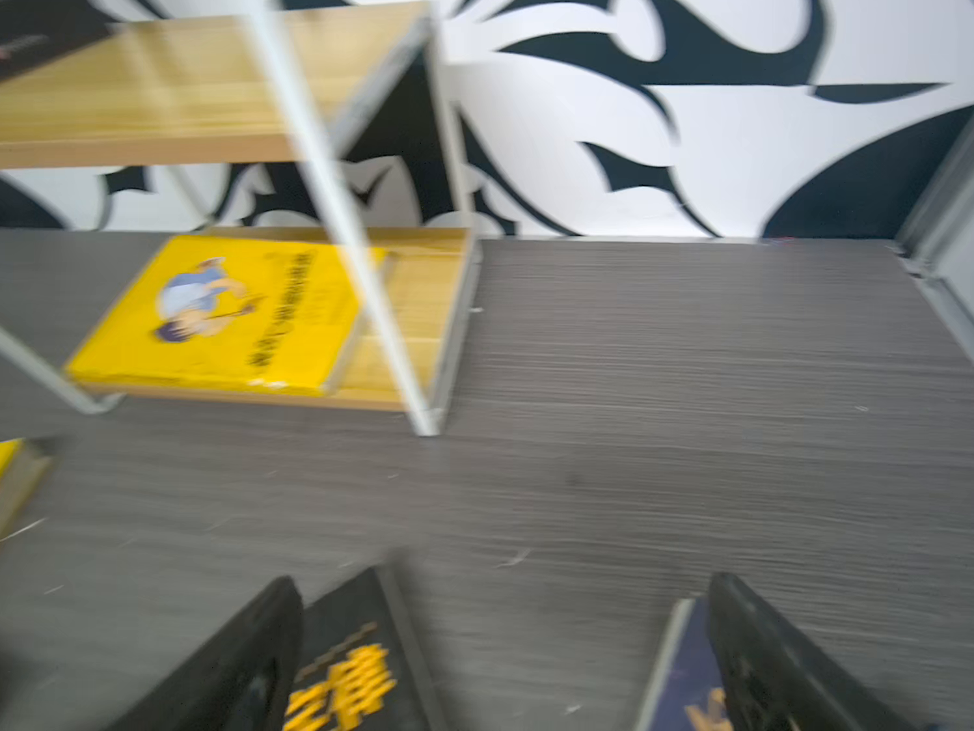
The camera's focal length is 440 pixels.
Two claims: the yellow book at (236, 314) is to the left of the shelved navy book at (2, 13), or the yellow book at (236, 314) is to the right of the shelved navy book at (2, 13), from the camera's view. Which direction appears in the true claim: left or right? right
If the photo were cut vertically halfway between the cartoon boy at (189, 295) and the shelved navy book at (2, 13), would the cartoon boy be on the right or left piece? right
If this were one lens of a stereo pair, which would show the larger disparity between left and right images: the cartoon boy or the shelved navy book at (2, 13)? the shelved navy book
Splitting the image down the middle, would the left piece hold less or more of the cartoon boy than the right piece? more
If you push the yellow book at (236, 314) sideways from its right side, as seen from the camera, does it move toward the gripper or away from the gripper? away from the gripper
If the shelved navy book at (2, 13) were put where the cartoon boy is and the cartoon boy where the shelved navy book at (2, 13) is, would the cartoon boy be moving away from the camera? no
